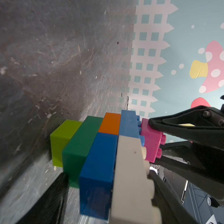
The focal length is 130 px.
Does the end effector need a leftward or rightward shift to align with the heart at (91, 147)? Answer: Left
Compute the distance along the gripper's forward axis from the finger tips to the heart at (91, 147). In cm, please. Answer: About 1.9 centimetres
